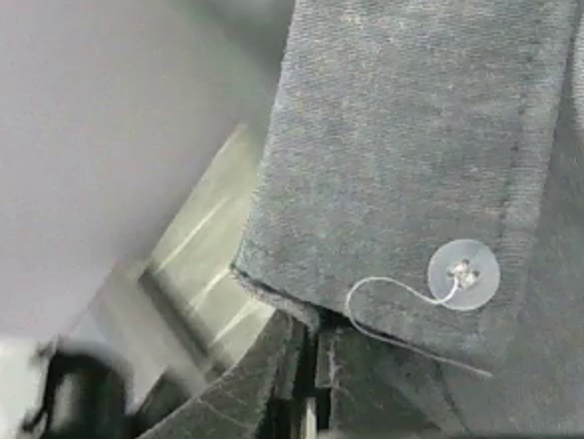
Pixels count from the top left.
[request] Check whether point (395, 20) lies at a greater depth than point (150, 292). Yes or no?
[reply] No.
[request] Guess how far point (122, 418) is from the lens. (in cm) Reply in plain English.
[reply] Looks like 49.4 cm.
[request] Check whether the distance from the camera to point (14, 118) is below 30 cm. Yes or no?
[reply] No.
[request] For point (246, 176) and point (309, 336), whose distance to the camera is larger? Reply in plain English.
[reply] point (246, 176)
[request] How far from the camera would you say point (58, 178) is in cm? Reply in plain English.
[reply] Depth: 74.9 cm.
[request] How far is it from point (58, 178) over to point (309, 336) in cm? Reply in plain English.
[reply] Roughly 65.3 cm in a straight line.
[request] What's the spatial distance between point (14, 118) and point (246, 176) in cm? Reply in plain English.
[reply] Estimated: 21.0 cm.
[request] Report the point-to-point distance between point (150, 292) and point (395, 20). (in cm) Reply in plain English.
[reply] Somewhere around 61.8 cm.
